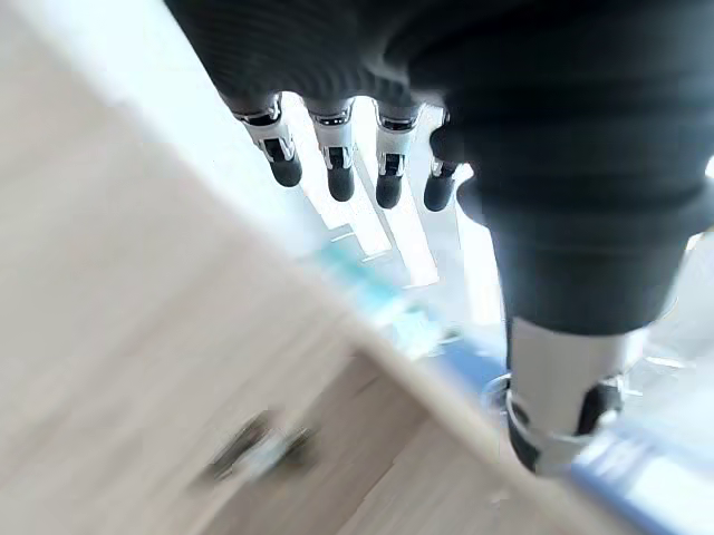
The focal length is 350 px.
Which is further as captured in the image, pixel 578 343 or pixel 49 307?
pixel 49 307

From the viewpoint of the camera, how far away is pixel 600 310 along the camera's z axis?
61mm

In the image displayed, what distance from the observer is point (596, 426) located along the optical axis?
0.252 feet

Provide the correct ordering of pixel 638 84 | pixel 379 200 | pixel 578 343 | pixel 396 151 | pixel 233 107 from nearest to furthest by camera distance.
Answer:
pixel 638 84
pixel 578 343
pixel 233 107
pixel 396 151
pixel 379 200

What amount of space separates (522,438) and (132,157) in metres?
0.222

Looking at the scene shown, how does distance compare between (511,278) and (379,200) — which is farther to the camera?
(379,200)

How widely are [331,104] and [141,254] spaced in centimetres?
15.2

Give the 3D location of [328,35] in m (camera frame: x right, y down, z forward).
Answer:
(-0.007, -0.046, 0.063)

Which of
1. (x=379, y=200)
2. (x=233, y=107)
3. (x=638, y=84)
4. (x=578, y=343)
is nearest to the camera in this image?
(x=638, y=84)

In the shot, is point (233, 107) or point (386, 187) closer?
point (233, 107)

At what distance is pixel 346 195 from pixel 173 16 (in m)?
0.125

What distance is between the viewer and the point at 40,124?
0.168 meters

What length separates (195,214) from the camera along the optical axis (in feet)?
0.691

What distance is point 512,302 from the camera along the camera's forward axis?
0.227ft

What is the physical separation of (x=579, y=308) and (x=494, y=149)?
0.103ft

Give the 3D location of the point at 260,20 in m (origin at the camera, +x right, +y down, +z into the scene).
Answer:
(-0.019, -0.048, 0.063)

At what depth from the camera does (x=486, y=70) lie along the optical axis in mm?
48

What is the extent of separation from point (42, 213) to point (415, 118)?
0.190 meters

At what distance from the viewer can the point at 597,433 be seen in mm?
78

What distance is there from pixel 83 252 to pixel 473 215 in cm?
21.3

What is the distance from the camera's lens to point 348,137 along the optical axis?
16.3cm

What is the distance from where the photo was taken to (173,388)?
23.1 centimetres

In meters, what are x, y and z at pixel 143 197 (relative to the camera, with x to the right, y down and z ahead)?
(-0.124, -0.050, 0.197)
